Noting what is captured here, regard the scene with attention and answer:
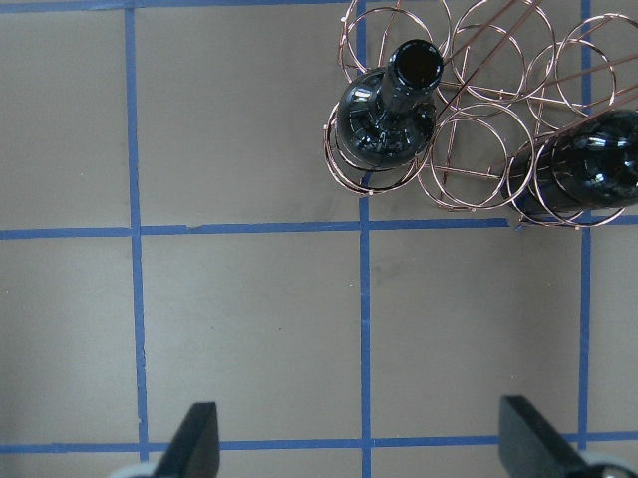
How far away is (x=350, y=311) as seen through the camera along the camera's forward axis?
1.626ft

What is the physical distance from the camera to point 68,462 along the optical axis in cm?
50.7

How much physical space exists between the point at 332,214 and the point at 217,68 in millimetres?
194

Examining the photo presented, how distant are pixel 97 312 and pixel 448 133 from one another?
421 mm

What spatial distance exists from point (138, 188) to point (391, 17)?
32.0 cm

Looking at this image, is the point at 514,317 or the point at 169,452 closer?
the point at 169,452

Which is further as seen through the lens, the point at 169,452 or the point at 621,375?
the point at 621,375

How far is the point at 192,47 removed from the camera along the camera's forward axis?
480 millimetres

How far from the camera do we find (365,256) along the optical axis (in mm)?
492

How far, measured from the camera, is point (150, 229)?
1.611ft

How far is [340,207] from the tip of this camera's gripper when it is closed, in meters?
0.342

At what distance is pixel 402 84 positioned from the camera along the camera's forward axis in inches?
9.13

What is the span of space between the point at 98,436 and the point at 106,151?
1.022 ft

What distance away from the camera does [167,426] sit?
504 mm

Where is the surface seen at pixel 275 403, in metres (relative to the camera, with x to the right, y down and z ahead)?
(-0.054, 0.183, 0.502)

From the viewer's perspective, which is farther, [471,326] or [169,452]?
[471,326]

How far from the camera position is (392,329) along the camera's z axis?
1.629ft

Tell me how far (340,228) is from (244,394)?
209mm

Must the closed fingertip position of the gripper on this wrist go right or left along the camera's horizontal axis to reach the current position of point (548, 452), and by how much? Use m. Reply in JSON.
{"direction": "right", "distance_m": 0.045}

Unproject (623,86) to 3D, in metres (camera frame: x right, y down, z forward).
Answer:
(0.314, -0.158, 0.482)

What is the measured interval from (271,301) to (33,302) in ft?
0.846

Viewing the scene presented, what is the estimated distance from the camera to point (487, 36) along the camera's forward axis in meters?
0.478

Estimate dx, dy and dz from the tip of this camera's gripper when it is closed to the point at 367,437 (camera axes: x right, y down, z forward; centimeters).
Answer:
(3.5, 16.1, 34.4)

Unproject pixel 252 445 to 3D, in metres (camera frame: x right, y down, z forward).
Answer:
(-0.079, 0.231, 0.505)

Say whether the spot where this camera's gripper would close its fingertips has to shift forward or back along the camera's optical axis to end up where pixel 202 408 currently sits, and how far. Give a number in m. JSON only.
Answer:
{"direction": "back", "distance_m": 0.021}
